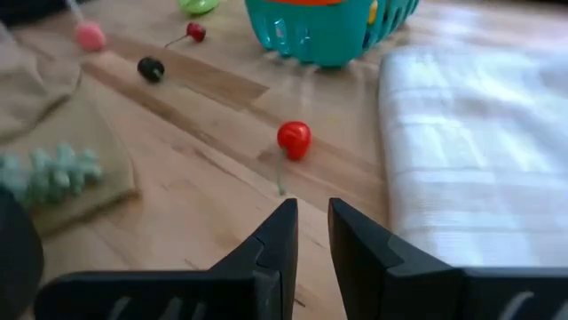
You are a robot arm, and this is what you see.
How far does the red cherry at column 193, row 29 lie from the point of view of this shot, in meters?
Roughly 0.346 m
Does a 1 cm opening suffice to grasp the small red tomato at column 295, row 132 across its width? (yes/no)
No
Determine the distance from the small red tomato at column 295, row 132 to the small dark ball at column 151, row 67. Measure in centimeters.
Roughly 18.1 cm
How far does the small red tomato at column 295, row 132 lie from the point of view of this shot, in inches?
Roughly 7.9 in
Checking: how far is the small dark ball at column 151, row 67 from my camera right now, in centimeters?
Roughly 28.6 cm
